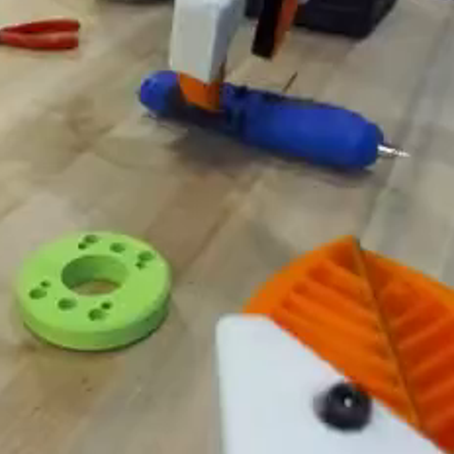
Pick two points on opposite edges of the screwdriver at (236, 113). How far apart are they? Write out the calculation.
Physical size ≈ 22.6 cm
Edge pixels: (139, 91), (406, 153)
Size in pixels = √((406 - 139)² + (153 - 91)²) = 274 px
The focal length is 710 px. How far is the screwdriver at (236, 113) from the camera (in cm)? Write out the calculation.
Distance = focal length × physical size / size in pixels = 710 × 22.6 / 274 = 58.6 cm
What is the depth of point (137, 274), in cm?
41.5
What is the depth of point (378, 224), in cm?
49.8
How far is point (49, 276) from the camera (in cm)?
41.1
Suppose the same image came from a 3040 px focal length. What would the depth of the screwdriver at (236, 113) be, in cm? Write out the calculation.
Distance = focal length × physical size / size in pixels = 3040 × 22.6 / 274 = 250.7 cm
